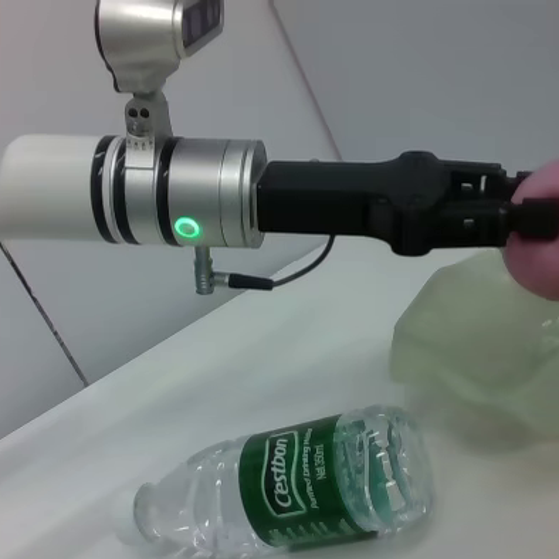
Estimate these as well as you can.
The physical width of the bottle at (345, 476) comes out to 58 mm.
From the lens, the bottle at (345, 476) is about 402 mm away.
